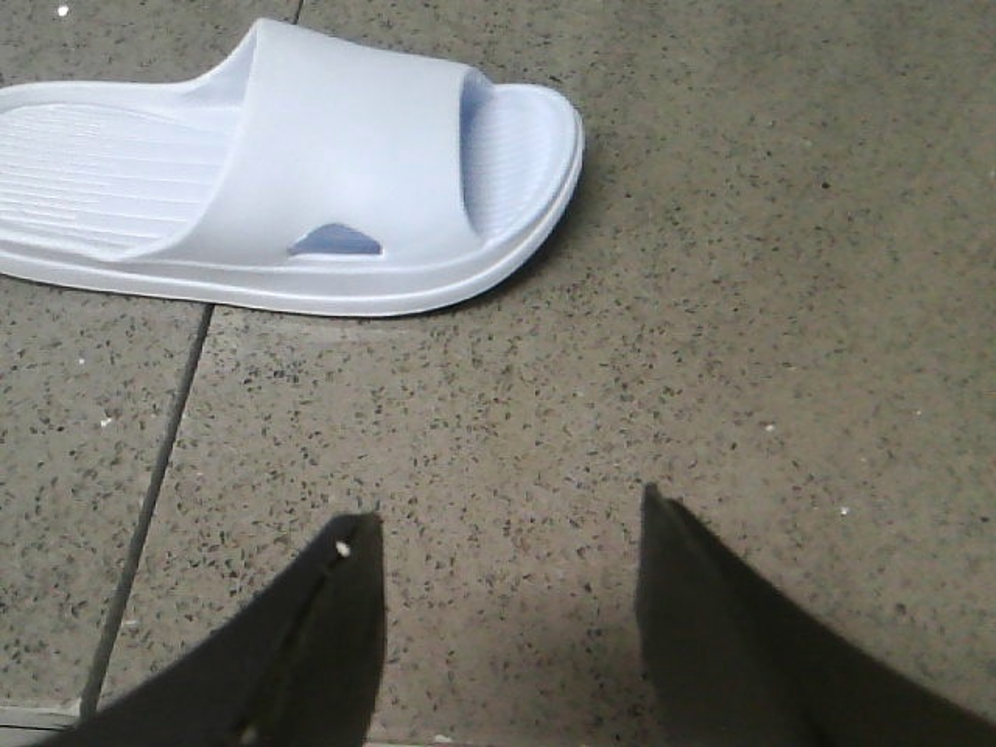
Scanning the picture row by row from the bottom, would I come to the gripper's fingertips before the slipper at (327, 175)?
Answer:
yes
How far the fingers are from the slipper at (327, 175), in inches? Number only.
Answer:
6.8
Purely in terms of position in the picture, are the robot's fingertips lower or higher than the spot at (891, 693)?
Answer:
higher
